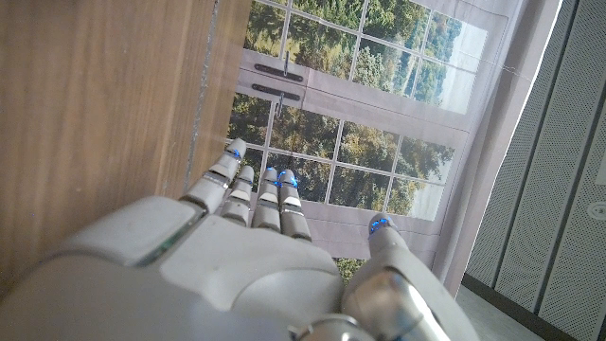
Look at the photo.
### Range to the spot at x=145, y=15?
about 0.144 m

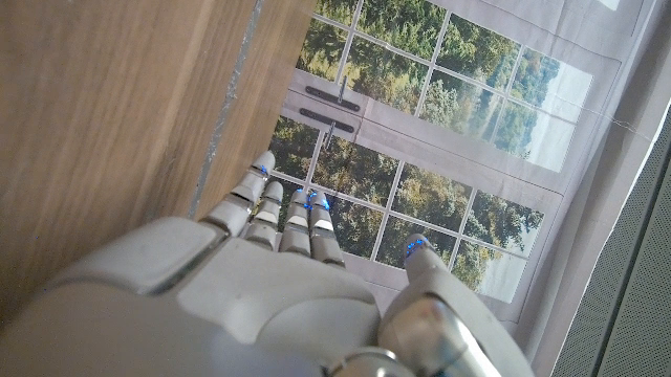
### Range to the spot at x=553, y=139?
about 0.581 m

